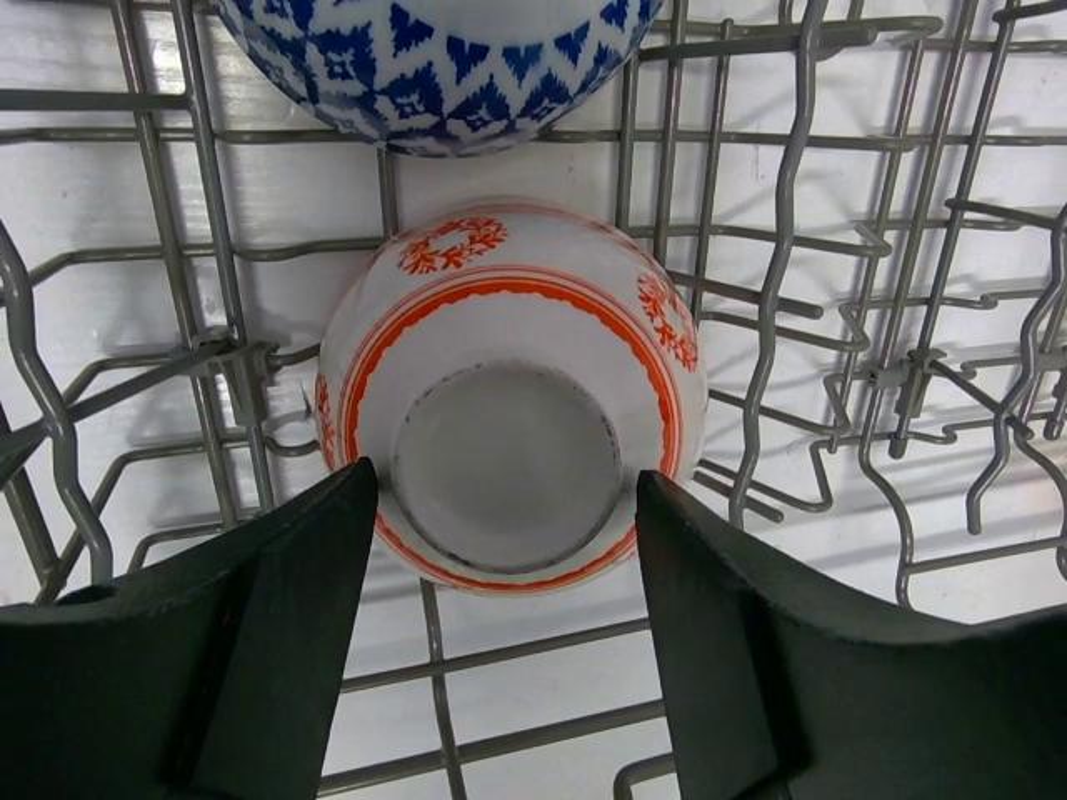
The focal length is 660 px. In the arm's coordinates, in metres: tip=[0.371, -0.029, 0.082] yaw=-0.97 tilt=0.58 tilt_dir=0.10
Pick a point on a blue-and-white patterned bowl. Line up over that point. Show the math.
Blue-and-white patterned bowl: at (439, 79)
Spot straight below the gripper: (505, 481)
Gap right in the image ~ -0.009 m
Gap up in the image ~ 0.084 m
Image right, in the arm's axes = (cos(yaw), sin(yaw)) = (cos(-0.97), sin(-0.97)) = (0.565, -0.825)
Image up, in the arm's axes = (-sin(yaw), cos(yaw)) = (0.825, 0.565)
Move = gap right * image right + gap up * image up = -0.009 * (0.565, -0.825) + 0.084 * (0.825, 0.565) = (0.064, 0.055) m
Target = tip + move = (0.371, -0.029) + (0.064, 0.055) = (0.435, 0.026) m
Length of the move = sqrt(0.064**2 + 0.055**2) = 0.084 m
Already lined up (within 0.02 m)? 0.084 >= 0.02, so no
